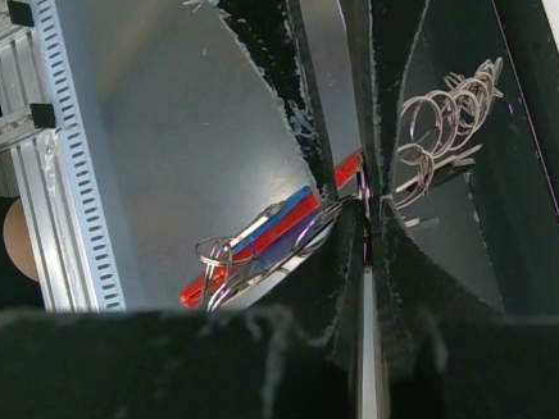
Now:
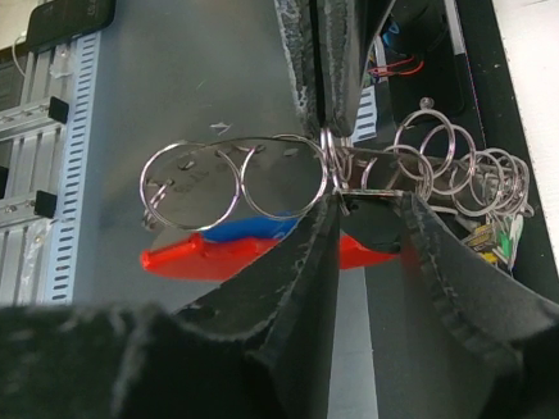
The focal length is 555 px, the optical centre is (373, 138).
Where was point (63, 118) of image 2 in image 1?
[29, 21]
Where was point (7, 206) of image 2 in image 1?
[7, 124]
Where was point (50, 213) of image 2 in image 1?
[51, 123]
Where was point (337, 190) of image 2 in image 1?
moved
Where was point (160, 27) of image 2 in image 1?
out of view
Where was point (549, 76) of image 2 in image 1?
out of view
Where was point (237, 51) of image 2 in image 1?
out of view
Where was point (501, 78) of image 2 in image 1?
out of view
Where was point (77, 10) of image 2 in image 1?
out of view
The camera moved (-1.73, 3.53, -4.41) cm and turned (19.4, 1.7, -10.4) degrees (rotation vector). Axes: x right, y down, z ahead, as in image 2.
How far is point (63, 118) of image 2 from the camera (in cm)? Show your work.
Same point in image 1: (29, 21)
Lens distortion: small
With the camera's turn undone = (29, 21) rotated by (-19.4, -1.7, 10.4) degrees = (27, 149)
Shift in x = 27 - 63 = -36 px
Pixels from centre = 27 - 373 = -346 px
Depth = (focal length * move right - pixels from centre * move ahead) / shift = (555 * (-1.73) - (-346) * (-4.41)) / (-36) = (-960.15 - 1525.86) / (-36) = -2486.01 / (-36) = 69.1 cm
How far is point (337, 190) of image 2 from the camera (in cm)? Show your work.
Same point in image 1: it moved, so can't triangulate
Depth by eye ~ 14.9 cm
